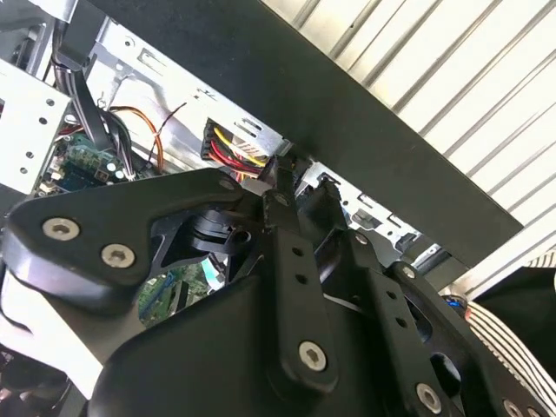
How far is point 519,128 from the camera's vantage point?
1.118 ft

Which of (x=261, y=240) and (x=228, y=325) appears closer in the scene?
(x=228, y=325)

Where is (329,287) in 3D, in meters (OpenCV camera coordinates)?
(0.018, 0.027, 0.115)

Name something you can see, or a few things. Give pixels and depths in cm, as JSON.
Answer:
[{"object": "wired plug", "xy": [253, 156], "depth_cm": 17.5}]

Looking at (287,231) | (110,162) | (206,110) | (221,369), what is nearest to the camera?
(221,369)

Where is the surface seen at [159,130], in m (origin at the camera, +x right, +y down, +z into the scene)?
(-0.106, -0.069, 0.311)

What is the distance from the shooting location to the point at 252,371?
0.062 m

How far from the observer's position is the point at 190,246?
10.5cm

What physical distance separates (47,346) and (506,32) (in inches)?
14.74

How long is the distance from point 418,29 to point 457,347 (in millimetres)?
279

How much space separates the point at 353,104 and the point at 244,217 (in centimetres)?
7.0

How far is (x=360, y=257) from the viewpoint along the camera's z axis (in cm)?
11.0

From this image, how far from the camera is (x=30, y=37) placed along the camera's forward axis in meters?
0.263

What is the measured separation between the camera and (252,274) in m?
0.086

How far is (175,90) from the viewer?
138 mm

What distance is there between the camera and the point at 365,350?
79 millimetres

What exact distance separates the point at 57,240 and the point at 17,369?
1.270ft

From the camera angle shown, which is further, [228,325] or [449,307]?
[449,307]
